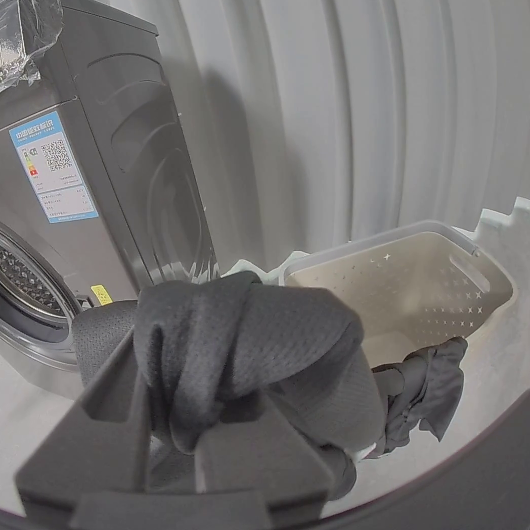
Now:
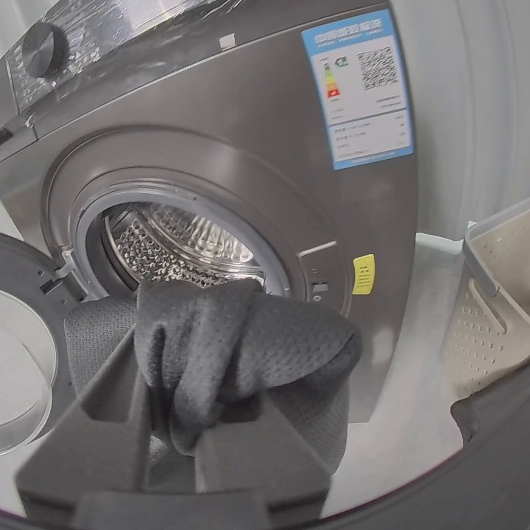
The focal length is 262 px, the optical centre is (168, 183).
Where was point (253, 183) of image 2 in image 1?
[17, 225]
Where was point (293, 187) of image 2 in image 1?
[35, 231]
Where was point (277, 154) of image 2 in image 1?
[18, 209]
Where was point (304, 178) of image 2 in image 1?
[38, 226]
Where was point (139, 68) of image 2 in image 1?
out of view
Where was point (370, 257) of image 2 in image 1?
[101, 287]
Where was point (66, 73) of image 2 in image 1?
out of view
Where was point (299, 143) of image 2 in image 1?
[26, 203]
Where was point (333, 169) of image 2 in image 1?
[49, 222]
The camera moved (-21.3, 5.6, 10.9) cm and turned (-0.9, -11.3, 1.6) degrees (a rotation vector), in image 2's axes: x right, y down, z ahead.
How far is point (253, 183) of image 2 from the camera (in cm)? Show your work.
Match in image 1: (17, 225)
Lens distortion: too large to triangulate
Depth ≈ 24.1 cm
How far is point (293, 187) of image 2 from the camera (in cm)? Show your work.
Match in image 1: (35, 231)
Lens distortion: too large to triangulate
Depth ≈ 22.2 cm
